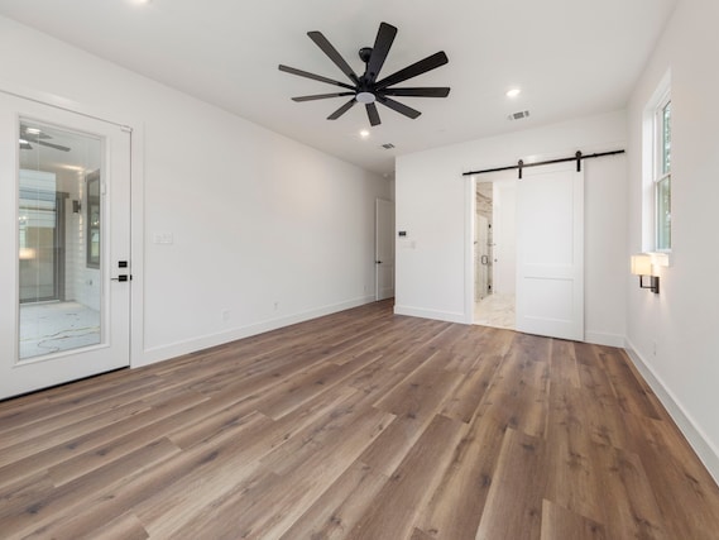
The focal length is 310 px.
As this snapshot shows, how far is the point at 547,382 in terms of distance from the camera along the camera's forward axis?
2801 millimetres

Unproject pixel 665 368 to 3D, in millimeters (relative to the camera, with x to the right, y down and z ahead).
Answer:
(2418, 779, 2387)

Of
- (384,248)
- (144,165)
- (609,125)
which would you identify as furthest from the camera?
(384,248)

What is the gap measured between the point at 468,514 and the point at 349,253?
5.13 meters

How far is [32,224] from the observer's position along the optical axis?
262 centimetres

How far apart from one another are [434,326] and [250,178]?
3500 mm

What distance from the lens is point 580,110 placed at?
3811 mm

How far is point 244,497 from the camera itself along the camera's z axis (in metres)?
1.50

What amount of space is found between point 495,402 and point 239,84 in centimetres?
399

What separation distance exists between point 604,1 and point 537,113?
5.83ft

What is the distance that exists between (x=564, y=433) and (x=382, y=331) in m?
2.69

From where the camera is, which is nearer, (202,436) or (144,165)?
(202,436)

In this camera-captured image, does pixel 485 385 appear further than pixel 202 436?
Yes

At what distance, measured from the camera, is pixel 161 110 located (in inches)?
132

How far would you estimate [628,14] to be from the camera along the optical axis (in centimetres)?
230

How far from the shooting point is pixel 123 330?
3120 millimetres

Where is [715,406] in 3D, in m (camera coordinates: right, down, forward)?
(1.94, 0.74, 1.64)

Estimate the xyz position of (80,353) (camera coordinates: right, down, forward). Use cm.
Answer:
(-260, 78, 287)

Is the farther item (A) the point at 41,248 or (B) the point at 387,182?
(B) the point at 387,182

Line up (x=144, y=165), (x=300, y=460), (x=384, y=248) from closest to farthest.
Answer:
(x=300, y=460), (x=144, y=165), (x=384, y=248)

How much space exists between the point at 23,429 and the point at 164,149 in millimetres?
2725

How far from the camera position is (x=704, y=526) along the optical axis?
131cm

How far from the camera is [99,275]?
9.87ft
